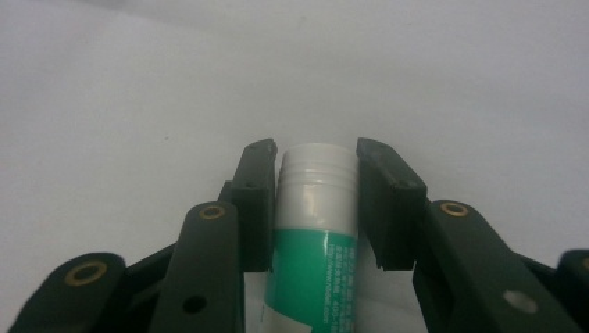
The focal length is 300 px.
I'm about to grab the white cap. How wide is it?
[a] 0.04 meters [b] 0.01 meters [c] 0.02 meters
c

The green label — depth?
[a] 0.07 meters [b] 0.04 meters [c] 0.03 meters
a

